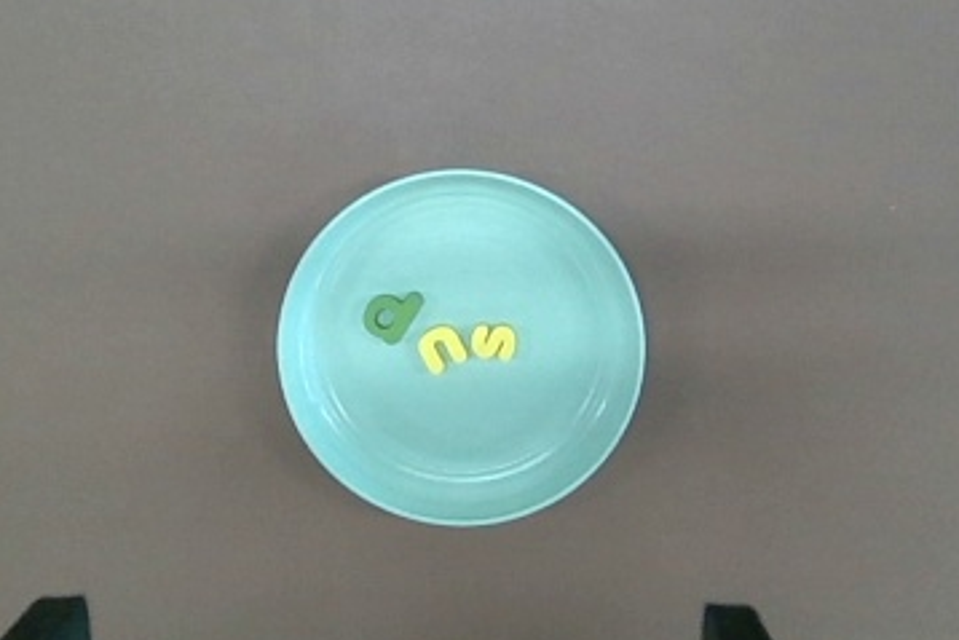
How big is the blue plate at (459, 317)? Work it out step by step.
Actual size ≈ 20.0 cm
Edge pixels: (277, 348), (644, 348)
Size in pixels = 644 - 277 = 367 px
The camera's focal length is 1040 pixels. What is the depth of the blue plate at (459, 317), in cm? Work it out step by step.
Depth = focal length * actual size / size in pixels = 1040 * 20.0 / 367 = 56.7 cm
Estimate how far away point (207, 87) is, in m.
0.564
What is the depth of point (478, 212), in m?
0.568
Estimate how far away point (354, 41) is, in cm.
55.9
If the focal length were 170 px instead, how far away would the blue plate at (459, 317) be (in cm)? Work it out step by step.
Depth = focal length * actual size / size in pixels = 170 * 20.0 / 367 = 9.3 cm
